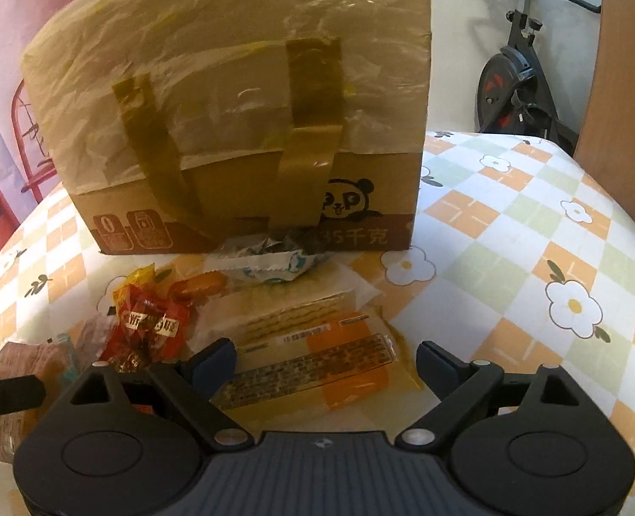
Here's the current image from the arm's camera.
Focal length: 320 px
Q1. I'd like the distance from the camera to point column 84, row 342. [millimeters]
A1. 199 mm

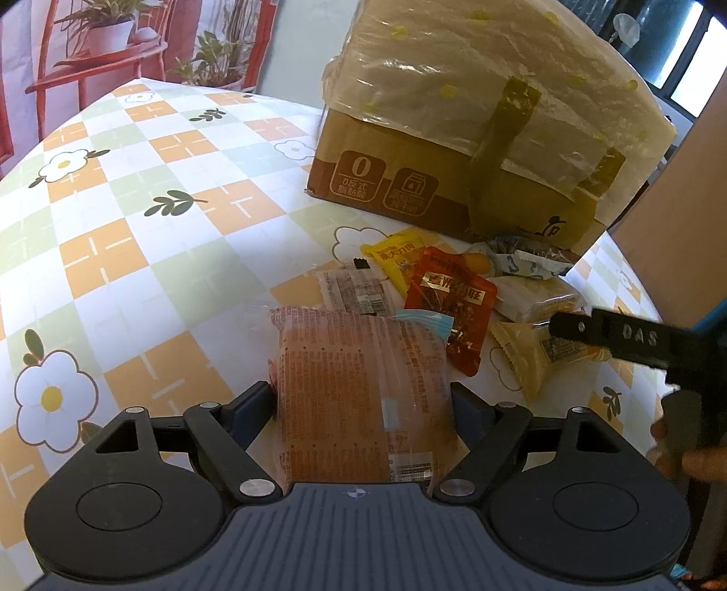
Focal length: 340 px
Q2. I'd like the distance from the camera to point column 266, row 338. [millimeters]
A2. 184 mm

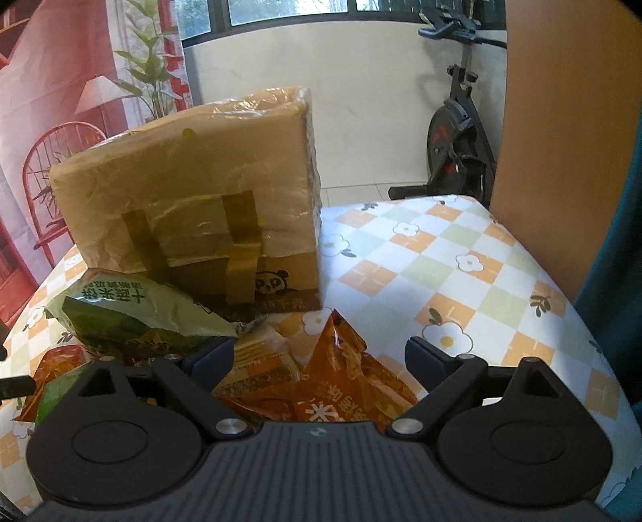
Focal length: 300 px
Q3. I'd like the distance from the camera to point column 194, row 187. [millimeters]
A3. 236 mm

